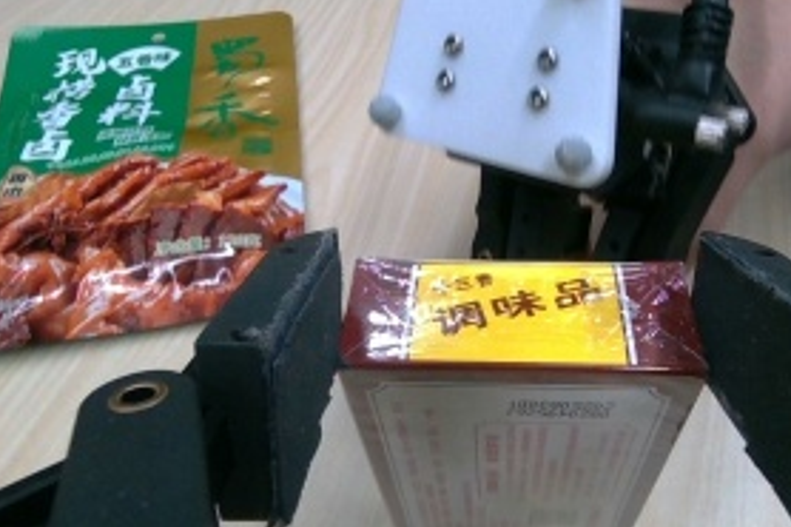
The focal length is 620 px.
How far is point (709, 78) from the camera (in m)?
0.14
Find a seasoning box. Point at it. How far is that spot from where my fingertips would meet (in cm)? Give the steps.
Where the fingertips would meet: at (519, 271), depth ≈ 11.2 cm
Seasoning box: at (524, 371), depth ≈ 8.8 cm
Ahead = object depth − fingertip depth = 8.8 − 11.2 = -2.4 cm
Right of the fingertips ≈ -0.2 cm
Down from the fingertips ≈ 1.3 cm
Total distance = √(ahead² + right² + down²) = √((-2.4)² + (-0.2)² + 1.3²) = 2.7 cm
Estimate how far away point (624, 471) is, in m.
0.11
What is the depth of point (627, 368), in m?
0.09
